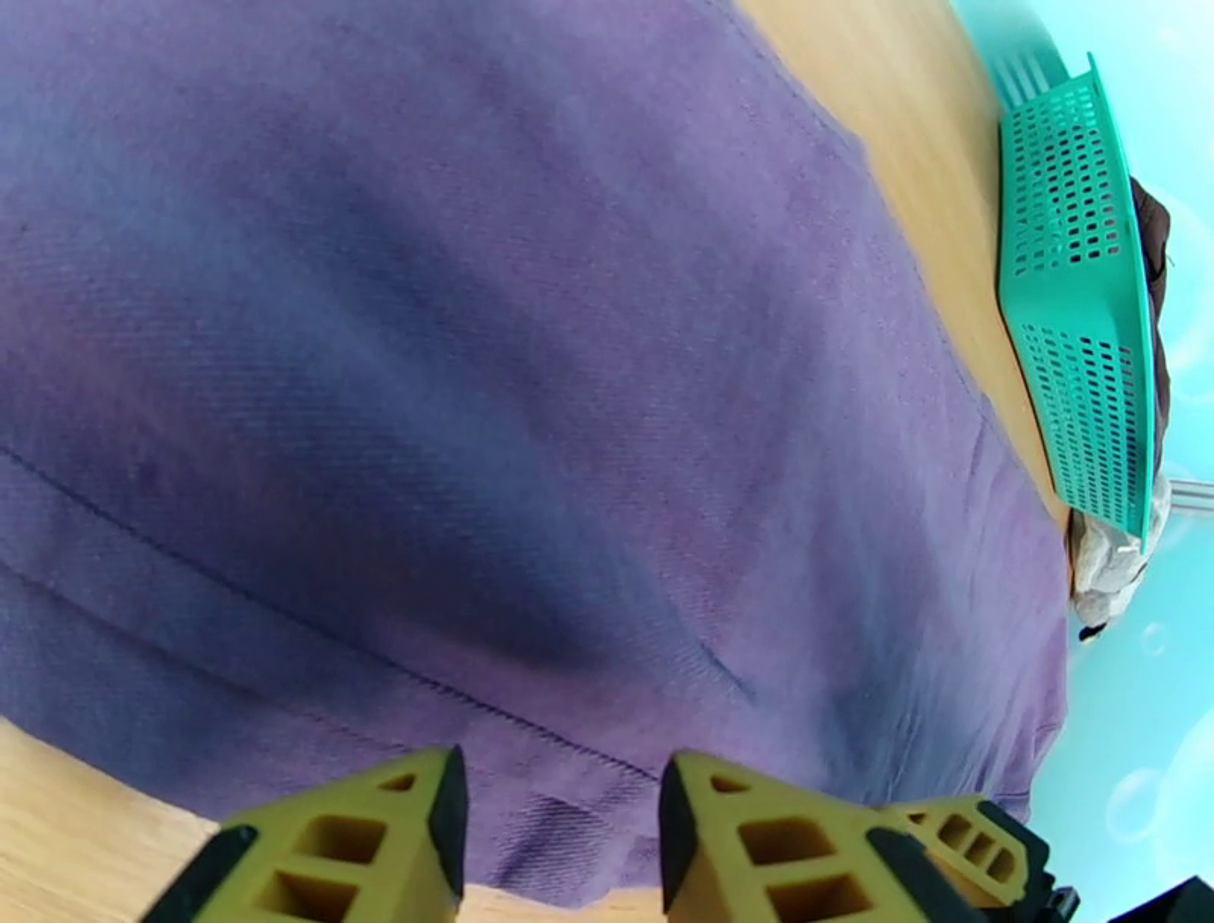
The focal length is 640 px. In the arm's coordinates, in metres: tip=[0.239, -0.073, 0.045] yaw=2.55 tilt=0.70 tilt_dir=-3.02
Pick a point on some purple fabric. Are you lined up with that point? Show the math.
Purple fabric: pixel (483, 380)
Spot straight below the gripper: (479, 699)
Gap right in the image ~ 0.001 m
Gap up in the image ~ 0.063 m
Image right, in the arm's axes = (cos(yaw), sin(yaw)) = (cos(2.55), sin(2.55)) = (-0.830, 0.558)
Image up, in the arm's axes = (-sin(yaw), cos(yaw)) = (-0.558, -0.830)
Move = gap right * image right + gap up * image up = 0.001 * (-0.830, 0.558) + 0.063 * (-0.558, -0.830) = (-0.036, -0.052) m
Goal = tip + move = (0.239, -0.073) + (-0.036, -0.052) = (0.203, -0.125) m
Length of the move = sqrt((-0.036)**2 + (-0.052)**2) = 0.063 m
Lined up (within 0.02 m)? 0.063 >= 0.02, so no
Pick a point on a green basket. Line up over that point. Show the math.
Green basket: pixel (1072, 277)
Spot straight below the gripper: (479, 699)
Gap right in the image ~ 0.305 m
Gap up in the image ~ 0.143 m
Image right, in the arm's axes = (cos(yaw), sin(yaw)) = (cos(2.55), sin(2.55)) = (-0.830, 0.558)
Image up, in the arm's axes = (-sin(yaw), cos(yaw)) = (-0.558, -0.830)
Move = gap right * image right + gap up * image up = 0.305 * (-0.830, 0.558) + 0.143 * (-0.558, -0.830) = (-0.333, 0.052) m
Goal = tip + move = (0.239, -0.073) + (-0.333, 0.052) = (-0.094, -0.021) m
Length of the move = sqrt((-0.333)**2 + 0.052**2) = 0.337 m
Lined up to begin with (within 0.02 m)? 0.337 >= 0.02, so no
